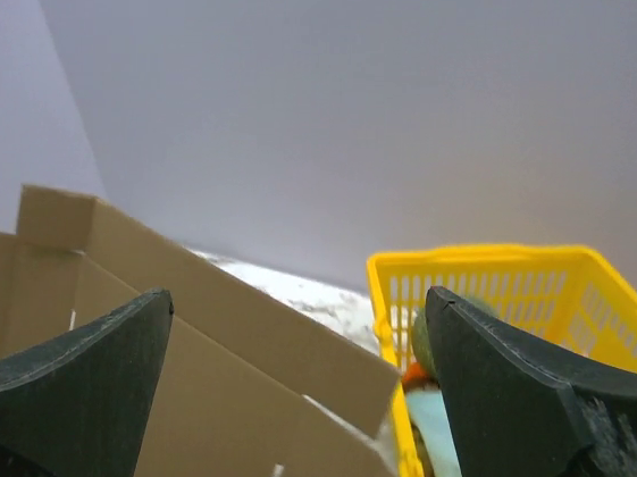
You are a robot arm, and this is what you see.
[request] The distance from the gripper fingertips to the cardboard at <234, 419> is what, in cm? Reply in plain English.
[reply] 24.3cm.
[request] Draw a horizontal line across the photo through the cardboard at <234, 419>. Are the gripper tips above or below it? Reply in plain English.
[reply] In the photo, the gripper tips are above the cardboard at <234, 419>.
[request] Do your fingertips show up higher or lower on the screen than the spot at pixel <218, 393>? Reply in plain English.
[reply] The fingertips are higher in the image.
